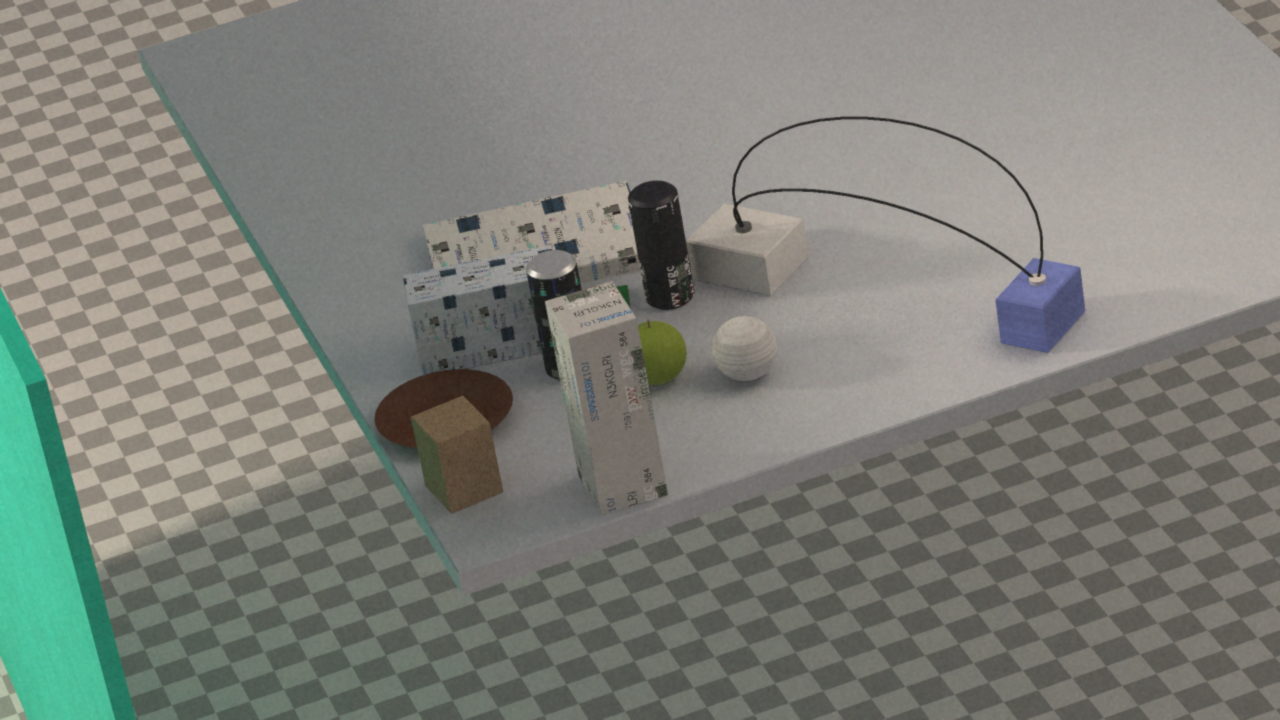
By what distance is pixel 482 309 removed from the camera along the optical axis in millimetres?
4770

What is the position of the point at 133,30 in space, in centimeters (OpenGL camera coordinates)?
(-79.3, 51.6, -713.1)

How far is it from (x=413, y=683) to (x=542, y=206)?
2.653 feet

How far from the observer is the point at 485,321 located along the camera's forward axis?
4.778 m

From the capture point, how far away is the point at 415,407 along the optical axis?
15.586 ft

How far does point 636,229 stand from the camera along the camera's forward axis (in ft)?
15.742

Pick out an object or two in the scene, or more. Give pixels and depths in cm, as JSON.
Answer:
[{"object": "plate", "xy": [438, 393], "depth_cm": 476.3}, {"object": "can", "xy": [661, 244], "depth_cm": 479.5}]

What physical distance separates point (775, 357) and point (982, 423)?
1.210m

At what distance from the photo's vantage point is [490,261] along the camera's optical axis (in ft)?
15.756

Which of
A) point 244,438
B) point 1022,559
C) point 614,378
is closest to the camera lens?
point 614,378

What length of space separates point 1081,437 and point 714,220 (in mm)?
1066

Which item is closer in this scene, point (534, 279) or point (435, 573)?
point (534, 279)

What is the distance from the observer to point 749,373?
4.675m

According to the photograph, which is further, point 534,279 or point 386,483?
point 386,483

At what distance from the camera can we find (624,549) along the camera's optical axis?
5746 mm

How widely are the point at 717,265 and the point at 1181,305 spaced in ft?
1.646

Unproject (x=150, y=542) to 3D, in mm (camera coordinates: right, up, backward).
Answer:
(-636, -237, -5920)

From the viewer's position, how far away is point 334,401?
241.68 inches
